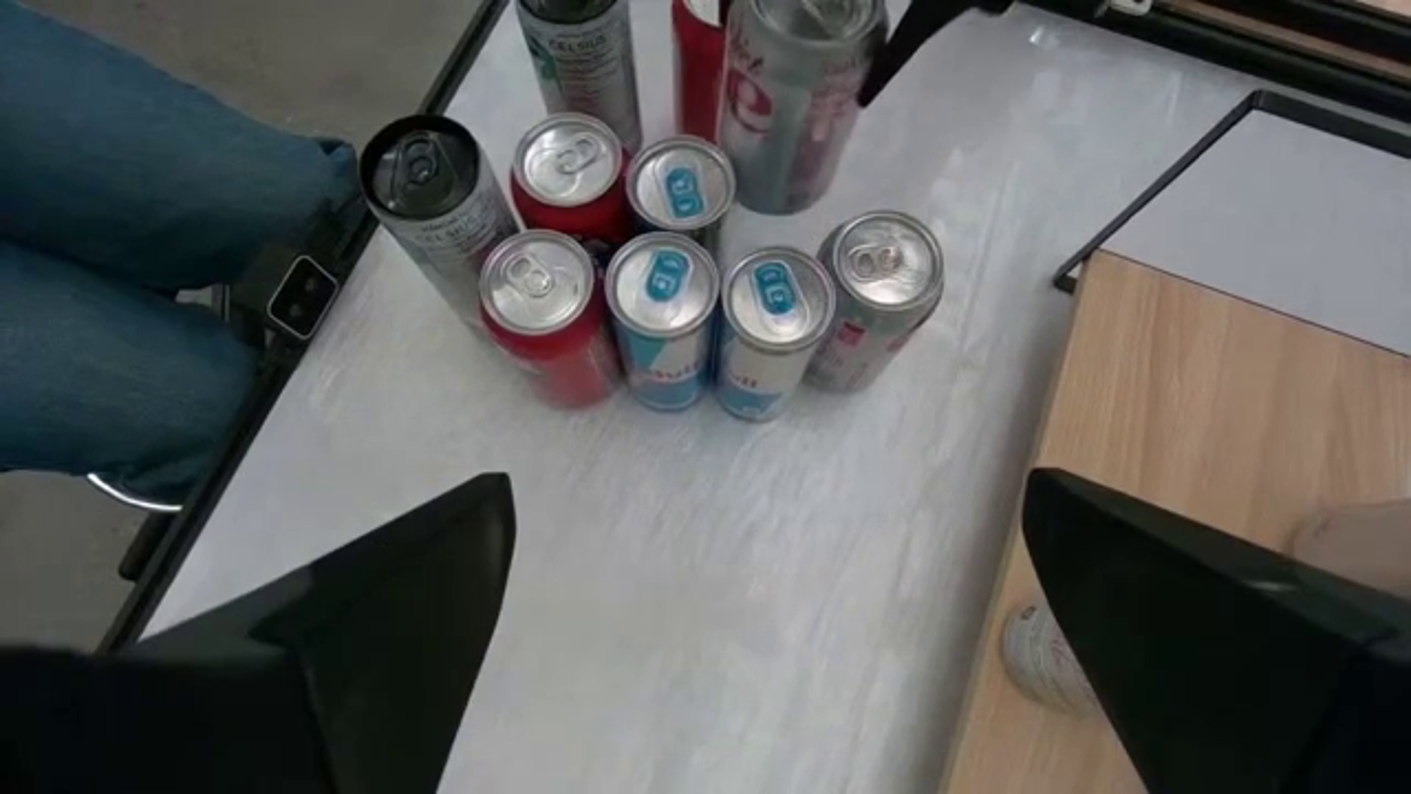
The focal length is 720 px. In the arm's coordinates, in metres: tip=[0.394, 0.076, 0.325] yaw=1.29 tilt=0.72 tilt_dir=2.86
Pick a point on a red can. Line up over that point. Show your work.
Red can: pixel (541, 285)
Going straight down, the gripper lands at: (716, 624)
Offset right in the image ≈ -0.085 m
Offset up in the image ≈ 0.145 m
Image right, in the arm's axes = (cos(yaw), sin(yaw)) = (cos(1.29), sin(1.29)) = (0.277, 0.961)
Image up, in the arm's axes = (-sin(yaw), cos(yaw)) = (-0.961, 0.277)
Move = offset right * image right + offset up * image up = -0.085 * (0.277, 0.961) + 0.145 * (-0.961, 0.277) = (-0.163, -0.042) m
Goal = tip + move = (0.394, 0.076) + (-0.163, -0.042) = (0.231, 0.034) m
Length of the move = sqrt((-0.163)^2 + (-0.042)^2) = 0.168 m
Lined up to begin with (within 0.02 m)? 0.168 >= 0.02, so no
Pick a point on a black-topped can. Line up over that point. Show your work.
Black-topped can: pixel (433, 195)
Going straight down, the gripper lands at: (716, 624)
Offset right in the image ≈ -0.127 m
Offset up in the image ≈ 0.170 m
Image right, in the arm's axes = (cos(yaw), sin(yaw)) = (cos(1.29), sin(1.29)) = (0.277, 0.961)
Image up, in the arm's axes = (-sin(yaw), cos(yaw)) = (-0.961, 0.277)
Move = offset right * image right + offset up * image up = -0.127 * (0.277, 0.961) + 0.170 * (-0.961, 0.277) = (-0.199, -0.075) m
Goal = tip + move = (0.394, 0.076) + (-0.199, -0.075) = (0.195, 0.001) m
Length of the move = sqrt((-0.199)^2 + (-0.075)^2) = 0.213 m
Lined up to begin with (within 0.02 m)? 0.213 >= 0.02, so no
